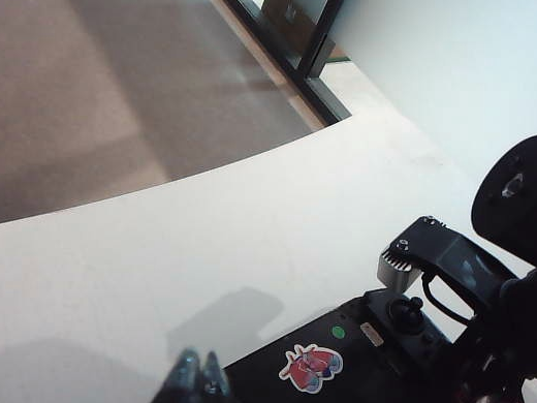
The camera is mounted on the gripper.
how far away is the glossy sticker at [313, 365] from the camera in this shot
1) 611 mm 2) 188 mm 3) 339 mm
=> 3
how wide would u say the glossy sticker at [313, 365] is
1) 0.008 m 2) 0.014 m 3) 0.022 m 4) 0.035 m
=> 4
